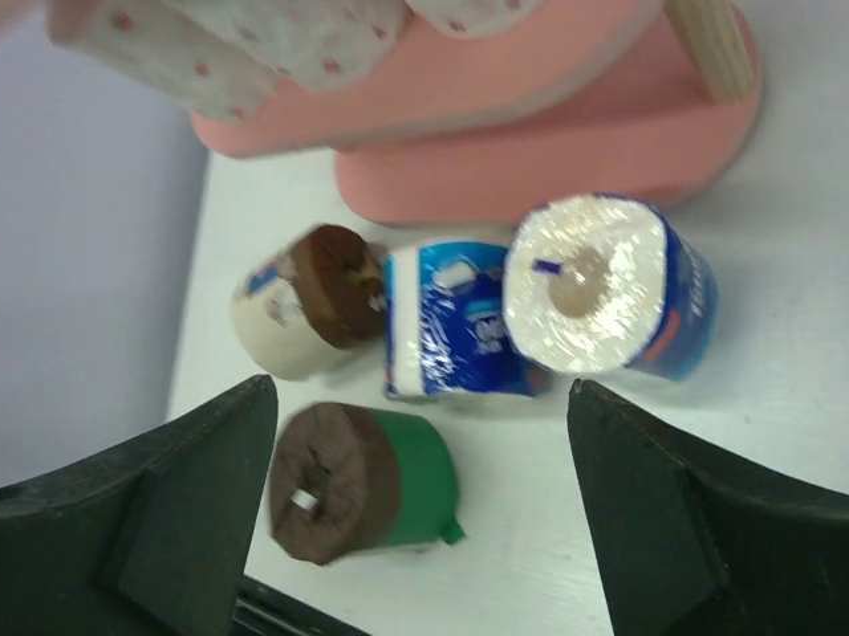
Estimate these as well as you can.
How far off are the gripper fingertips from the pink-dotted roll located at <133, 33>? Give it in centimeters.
Roughly 31.0 cm

